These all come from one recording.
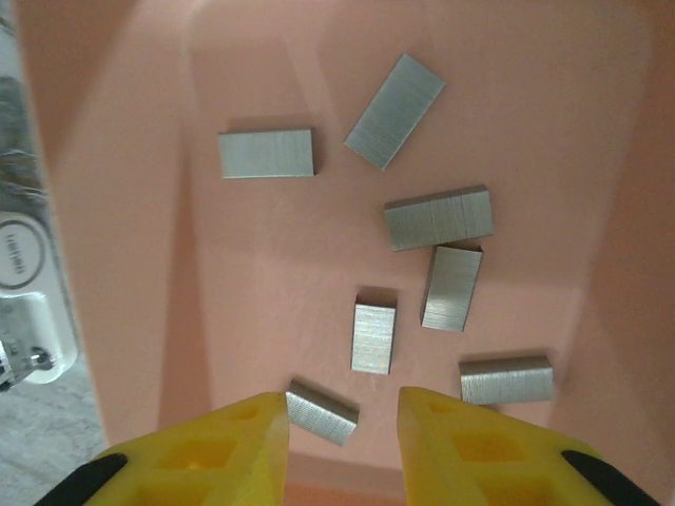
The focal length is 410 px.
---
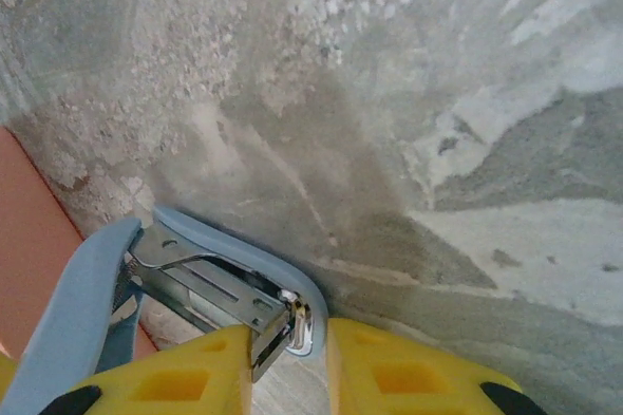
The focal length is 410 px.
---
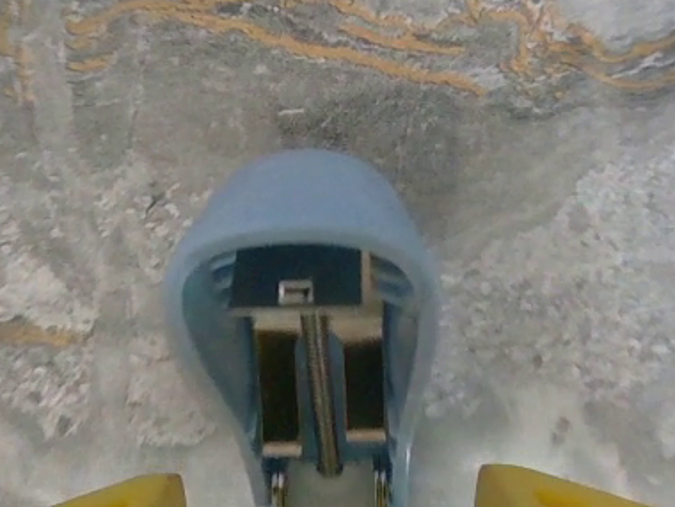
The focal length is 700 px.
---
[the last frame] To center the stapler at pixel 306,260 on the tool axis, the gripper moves 0.3 centimeters left and 3.9 centimeters up.
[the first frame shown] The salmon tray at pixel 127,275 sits 6.2 centimeters from the gripper's fingertips.
